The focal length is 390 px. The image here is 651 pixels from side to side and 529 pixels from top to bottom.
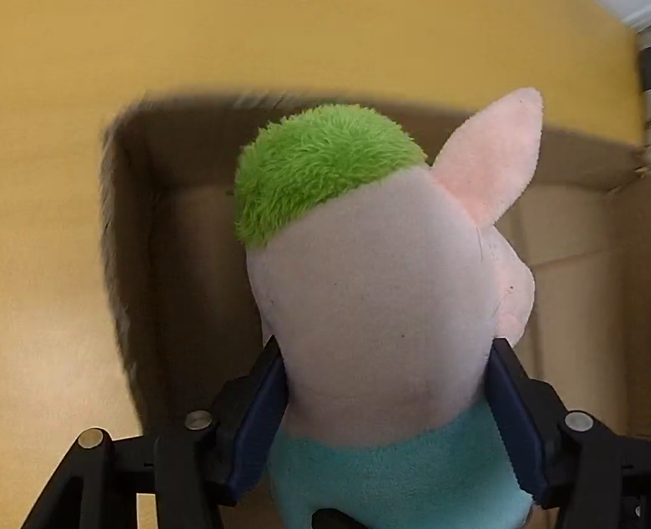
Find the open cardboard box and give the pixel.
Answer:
(580, 241)

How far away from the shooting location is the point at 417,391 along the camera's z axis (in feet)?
0.321

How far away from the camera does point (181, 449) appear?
70mm

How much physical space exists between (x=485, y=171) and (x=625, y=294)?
0.345 m

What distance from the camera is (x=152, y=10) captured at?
0.699ft

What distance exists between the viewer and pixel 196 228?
0.202 meters

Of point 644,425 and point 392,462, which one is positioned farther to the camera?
point 644,425

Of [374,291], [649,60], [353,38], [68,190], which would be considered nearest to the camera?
[374,291]

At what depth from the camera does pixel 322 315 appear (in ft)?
0.323

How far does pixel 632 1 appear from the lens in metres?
0.417

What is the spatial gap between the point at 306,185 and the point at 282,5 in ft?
0.794

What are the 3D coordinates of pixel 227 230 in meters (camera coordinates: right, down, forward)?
(-0.054, -0.018, 0.208)

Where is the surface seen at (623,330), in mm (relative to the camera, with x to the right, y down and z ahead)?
(308, 77, 313)

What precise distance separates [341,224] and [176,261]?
132mm

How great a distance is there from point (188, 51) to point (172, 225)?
123mm

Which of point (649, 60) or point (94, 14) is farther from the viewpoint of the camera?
point (649, 60)

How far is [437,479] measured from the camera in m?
0.094

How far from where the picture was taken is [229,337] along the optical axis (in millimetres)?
201
